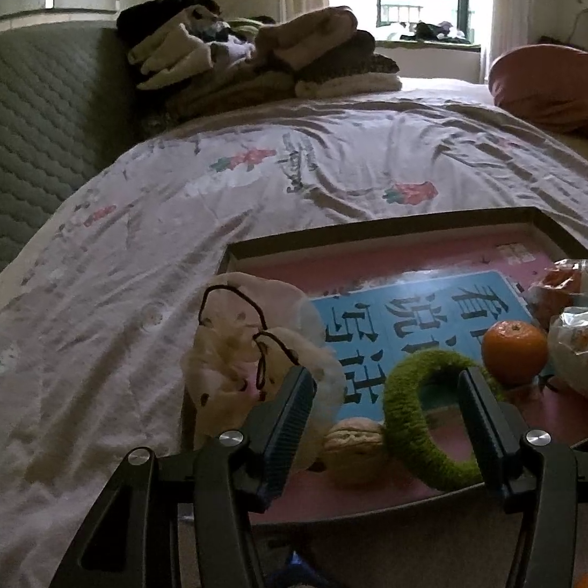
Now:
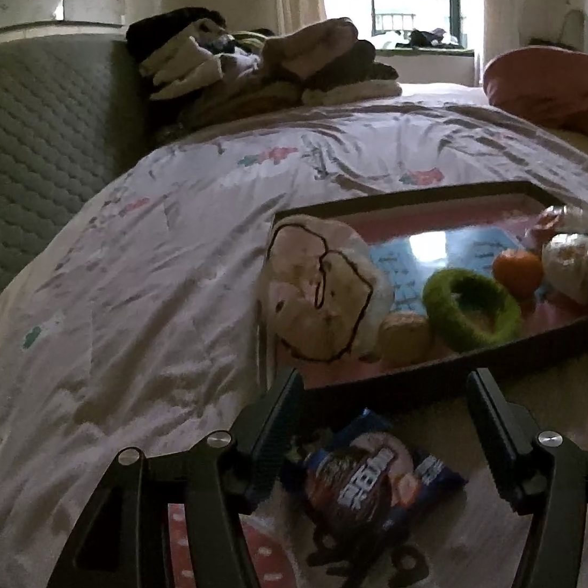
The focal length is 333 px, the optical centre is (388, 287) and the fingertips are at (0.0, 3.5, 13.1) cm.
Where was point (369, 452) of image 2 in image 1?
out of view
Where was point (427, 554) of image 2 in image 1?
out of view
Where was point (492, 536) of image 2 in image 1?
out of view
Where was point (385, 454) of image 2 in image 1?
out of view
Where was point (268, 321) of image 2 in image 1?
[197, 408]
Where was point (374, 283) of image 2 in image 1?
[318, 377]
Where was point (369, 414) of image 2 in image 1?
[299, 564]
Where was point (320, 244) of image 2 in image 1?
[256, 315]
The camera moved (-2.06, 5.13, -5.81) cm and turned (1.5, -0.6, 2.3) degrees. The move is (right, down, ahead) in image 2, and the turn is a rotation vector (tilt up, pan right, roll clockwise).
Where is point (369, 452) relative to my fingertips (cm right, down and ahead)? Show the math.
Same point in image 1: out of view, so can't triangulate
Depth ≈ 13.5 cm
Right of the camera ≈ -0.8 cm
Down from the camera ≈ 7.3 cm
From the fingertips = (right, down, depth) - fingertips = (-0.8, 7.3, 13.5) - (0.0, 3.5, 13.1) = (-0.8, 3.8, 0.4) cm
If I closed now, would that point be between the fingertips? no
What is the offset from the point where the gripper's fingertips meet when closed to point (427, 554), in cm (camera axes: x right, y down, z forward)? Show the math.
Same point in image 1: out of view, so can't triangulate
Depth ≈ 11.4 cm
Right of the camera ≈ 1.8 cm
Down from the camera ≈ 12.1 cm
From the fingertips = (right, down, depth) - fingertips = (1.8, 12.1, 11.4) - (0.0, 3.5, 13.1) = (1.8, 8.6, -1.7) cm
If I closed now, would that point be between the fingertips? no
